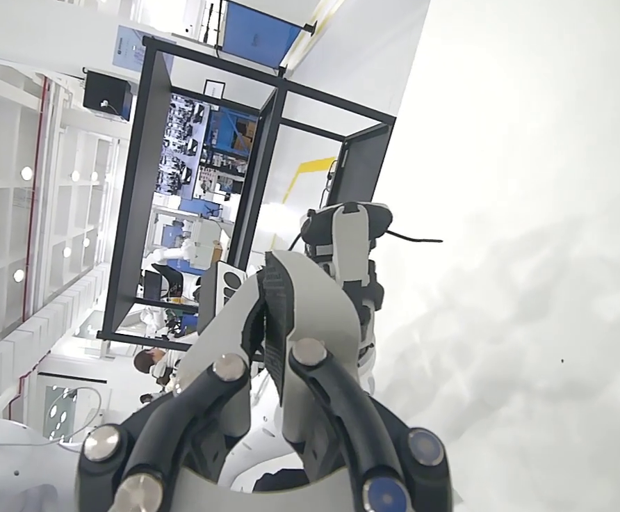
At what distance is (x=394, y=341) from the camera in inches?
17.84

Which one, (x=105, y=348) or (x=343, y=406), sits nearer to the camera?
(x=343, y=406)

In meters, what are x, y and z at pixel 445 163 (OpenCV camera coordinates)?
(0.170, -0.113, 0.439)

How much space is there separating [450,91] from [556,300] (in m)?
0.314

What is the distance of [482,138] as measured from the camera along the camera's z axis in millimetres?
391

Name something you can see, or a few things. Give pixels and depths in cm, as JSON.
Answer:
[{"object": "table", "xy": [536, 99], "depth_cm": 33.5}]

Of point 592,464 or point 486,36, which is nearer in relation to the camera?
point 592,464

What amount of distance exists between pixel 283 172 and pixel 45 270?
3.739 m

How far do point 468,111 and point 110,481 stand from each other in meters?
0.481

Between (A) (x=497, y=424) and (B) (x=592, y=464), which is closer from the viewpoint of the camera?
(B) (x=592, y=464)

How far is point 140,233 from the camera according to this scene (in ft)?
3.152

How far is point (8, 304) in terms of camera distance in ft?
13.681

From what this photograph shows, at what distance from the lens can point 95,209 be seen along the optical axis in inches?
208.17

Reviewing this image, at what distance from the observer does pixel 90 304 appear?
205.80 inches

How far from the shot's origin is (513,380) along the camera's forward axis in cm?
29.8

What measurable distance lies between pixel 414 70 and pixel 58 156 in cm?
524.8

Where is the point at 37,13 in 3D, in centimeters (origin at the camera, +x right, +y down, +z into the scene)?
(-286.3, -255.9, 307.9)

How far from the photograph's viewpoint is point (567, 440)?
24.9 centimetres
